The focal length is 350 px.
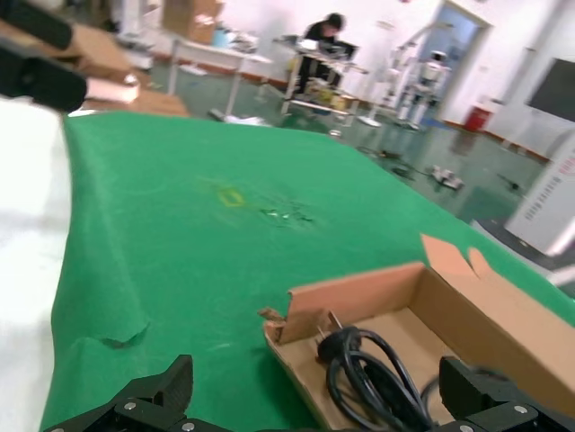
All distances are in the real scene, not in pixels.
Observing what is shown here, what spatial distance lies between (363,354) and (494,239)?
2.098 meters

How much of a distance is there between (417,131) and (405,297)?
6.083 meters

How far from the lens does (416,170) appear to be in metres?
3.948

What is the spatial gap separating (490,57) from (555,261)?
5.210m

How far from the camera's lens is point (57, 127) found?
0.503m

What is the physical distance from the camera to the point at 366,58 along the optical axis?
5.415 metres

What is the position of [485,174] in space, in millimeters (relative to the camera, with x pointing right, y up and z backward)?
(2691, 603, -4796)

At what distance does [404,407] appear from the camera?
234mm

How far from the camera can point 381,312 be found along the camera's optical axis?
1.165ft

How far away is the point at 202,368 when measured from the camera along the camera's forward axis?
249 mm

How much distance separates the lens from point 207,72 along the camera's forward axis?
16.774ft

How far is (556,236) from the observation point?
200.7 centimetres

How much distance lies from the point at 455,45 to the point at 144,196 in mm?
6742

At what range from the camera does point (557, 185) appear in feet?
6.505

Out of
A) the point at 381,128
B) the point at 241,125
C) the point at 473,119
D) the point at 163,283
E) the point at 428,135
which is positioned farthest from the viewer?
the point at 473,119

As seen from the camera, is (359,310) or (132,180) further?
(132,180)

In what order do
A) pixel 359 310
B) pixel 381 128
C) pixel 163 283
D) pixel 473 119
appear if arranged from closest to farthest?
pixel 163 283, pixel 359 310, pixel 381 128, pixel 473 119

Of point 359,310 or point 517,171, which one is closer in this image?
point 359,310

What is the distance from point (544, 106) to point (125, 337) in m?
7.237

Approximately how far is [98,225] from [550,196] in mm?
2398

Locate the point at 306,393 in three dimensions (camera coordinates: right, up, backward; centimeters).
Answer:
(1.1, -11.4, -22.7)

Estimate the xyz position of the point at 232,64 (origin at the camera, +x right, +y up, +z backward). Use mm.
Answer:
(-836, 2246, -5125)

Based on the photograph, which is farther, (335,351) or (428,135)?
(428,135)
